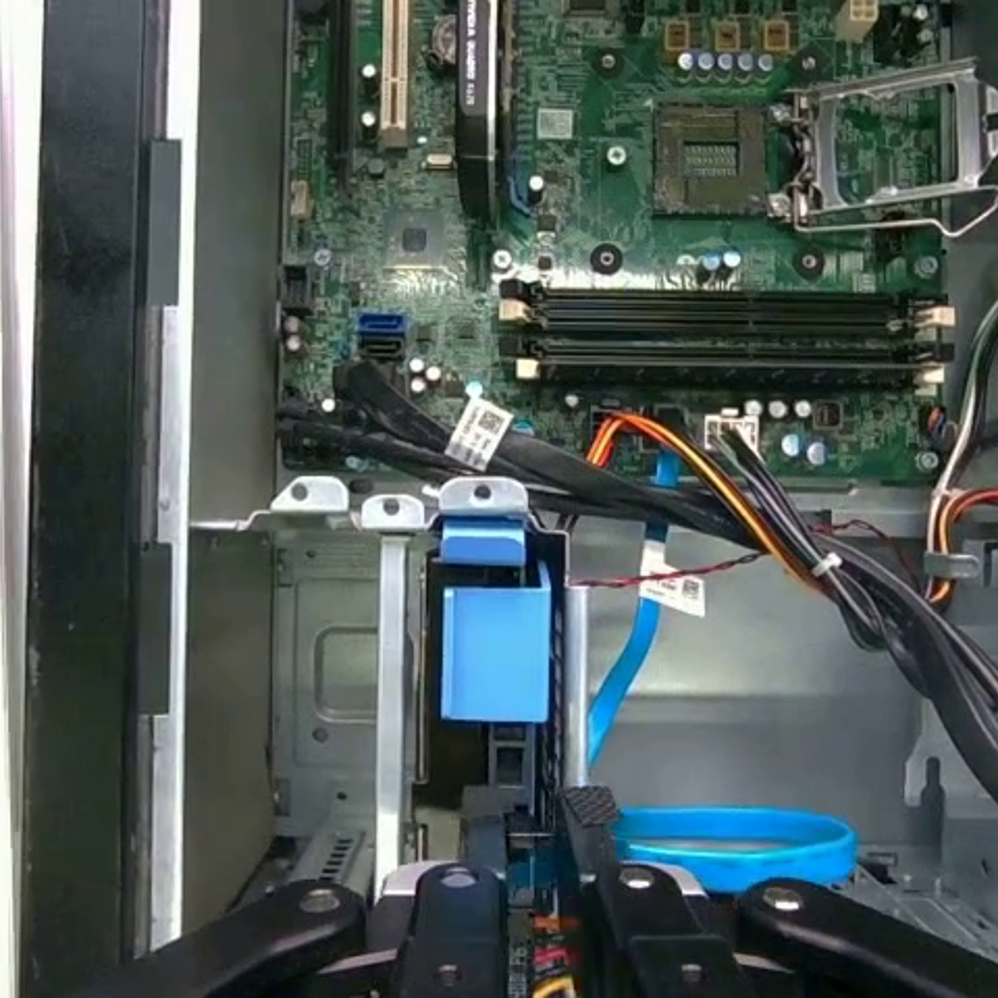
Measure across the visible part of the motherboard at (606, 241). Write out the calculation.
Physical size: about 24.5 cm
Edge pixels: (285, 241), (942, 241)
Size in pixels = 942 - 285 = 657 px
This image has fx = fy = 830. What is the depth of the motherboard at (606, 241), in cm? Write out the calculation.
Depth = focal length * physical size / size in pixels = 830 * 24.5 / 657 = 31.0 cm
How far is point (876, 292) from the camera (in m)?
0.299
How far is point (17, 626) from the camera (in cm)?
32.8
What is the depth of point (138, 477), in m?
0.150
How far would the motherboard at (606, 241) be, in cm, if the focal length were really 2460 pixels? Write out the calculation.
Depth = focal length * physical size / size in pixels = 2460 * 24.5 / 657 = 91.7 cm
